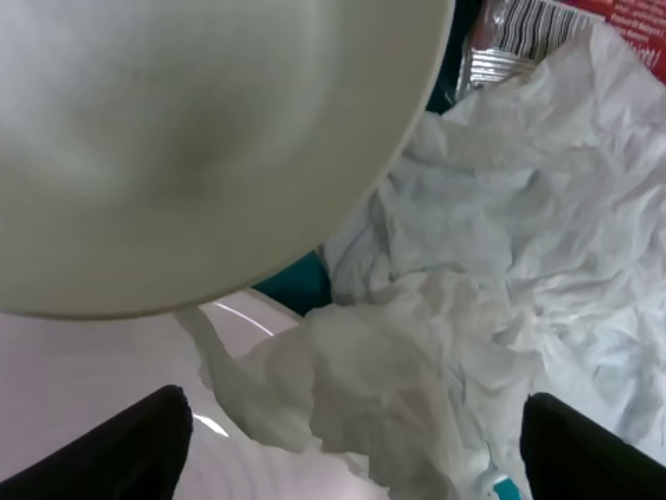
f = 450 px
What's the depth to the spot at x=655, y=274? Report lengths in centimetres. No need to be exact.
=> The camera is 11 cm from the spot at x=655, y=274.
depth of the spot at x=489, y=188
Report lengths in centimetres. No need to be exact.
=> Somewhere near 11 cm.
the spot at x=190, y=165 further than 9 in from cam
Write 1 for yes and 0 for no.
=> 0
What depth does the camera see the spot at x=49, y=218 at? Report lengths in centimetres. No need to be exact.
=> 10 cm or so.
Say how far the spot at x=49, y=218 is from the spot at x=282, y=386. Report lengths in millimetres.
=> Around 62 mm, point to point.
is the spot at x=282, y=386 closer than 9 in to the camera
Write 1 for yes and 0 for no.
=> 1
